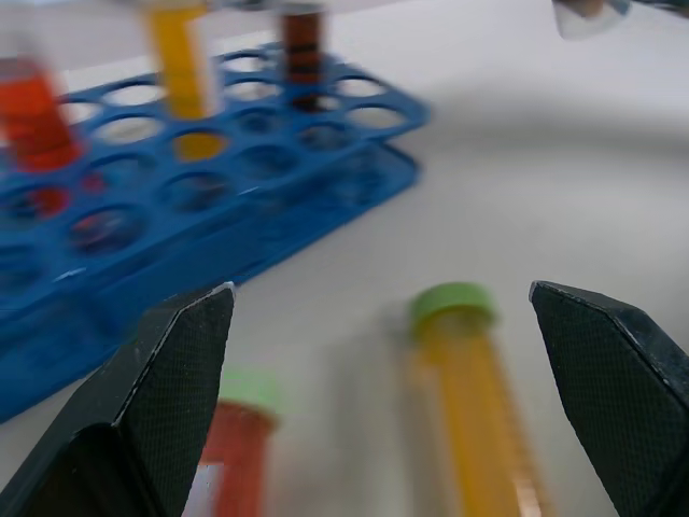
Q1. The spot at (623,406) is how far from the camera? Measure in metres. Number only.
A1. 0.069

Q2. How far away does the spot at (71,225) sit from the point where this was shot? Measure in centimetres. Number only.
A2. 16.3

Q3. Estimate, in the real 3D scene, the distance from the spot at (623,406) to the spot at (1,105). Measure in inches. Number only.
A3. 8.5

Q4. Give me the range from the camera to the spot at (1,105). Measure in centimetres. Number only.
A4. 16.0

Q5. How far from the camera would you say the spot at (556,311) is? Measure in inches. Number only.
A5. 3.6

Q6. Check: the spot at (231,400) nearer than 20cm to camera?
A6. Yes

